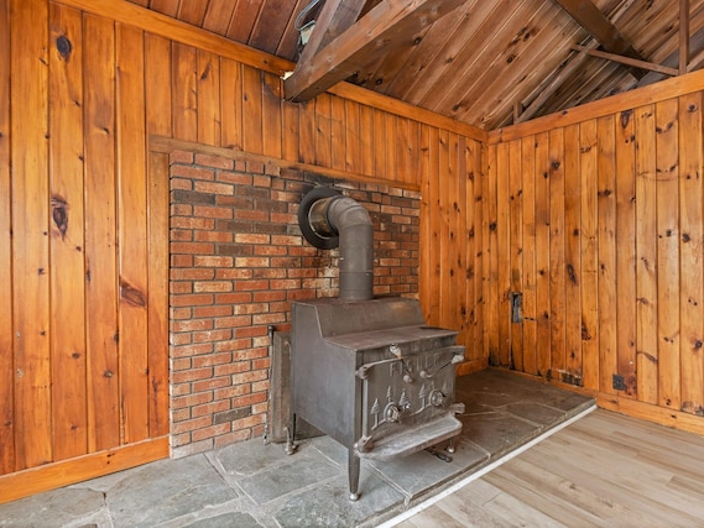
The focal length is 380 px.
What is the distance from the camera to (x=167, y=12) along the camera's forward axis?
82.0 inches

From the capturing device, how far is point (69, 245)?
1.91 m

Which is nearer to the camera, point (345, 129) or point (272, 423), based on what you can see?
point (272, 423)

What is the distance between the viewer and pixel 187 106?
2.18 metres

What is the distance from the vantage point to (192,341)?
7.09 feet

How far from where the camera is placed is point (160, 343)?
213cm

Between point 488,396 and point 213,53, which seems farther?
point 488,396

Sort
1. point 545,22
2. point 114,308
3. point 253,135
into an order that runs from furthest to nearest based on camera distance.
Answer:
point 545,22 → point 253,135 → point 114,308

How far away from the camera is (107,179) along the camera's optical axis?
1987 mm

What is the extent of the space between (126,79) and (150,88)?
0.36ft

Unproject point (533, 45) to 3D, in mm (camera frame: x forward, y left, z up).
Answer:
(2974, -1456, 1748)

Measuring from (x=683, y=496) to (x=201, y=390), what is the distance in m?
2.59

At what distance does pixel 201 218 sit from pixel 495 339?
2.97 metres

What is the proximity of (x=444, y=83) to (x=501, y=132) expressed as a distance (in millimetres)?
952

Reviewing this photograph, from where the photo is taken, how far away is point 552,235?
10.9 ft

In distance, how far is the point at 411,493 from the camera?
1.80m

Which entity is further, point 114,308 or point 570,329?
point 570,329

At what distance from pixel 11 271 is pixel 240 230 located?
3.49 feet

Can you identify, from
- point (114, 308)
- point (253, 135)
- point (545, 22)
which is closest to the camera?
point (114, 308)

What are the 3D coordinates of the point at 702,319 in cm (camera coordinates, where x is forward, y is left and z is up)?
(252, -240, -38)

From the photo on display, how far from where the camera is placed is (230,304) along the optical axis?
2276mm

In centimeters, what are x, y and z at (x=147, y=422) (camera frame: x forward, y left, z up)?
(210, 111, -87)

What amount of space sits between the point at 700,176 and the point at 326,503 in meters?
3.13
